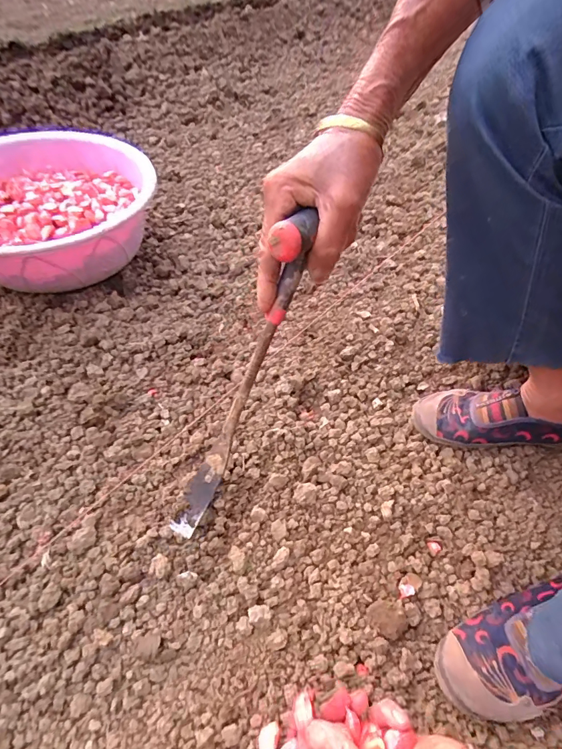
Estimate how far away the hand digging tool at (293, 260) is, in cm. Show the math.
Opposite edges: (302, 207), (186, 539)
Actual size parallel to the image plane ≈ 30.3 cm
Apparent size = √((302 - 186)² + (539 - 207)²) = 352 px
Focal length ≈ 390 px
Distance = focal length × actual size / apparent size = 390 × 30.3 / 352 = 33.6 cm
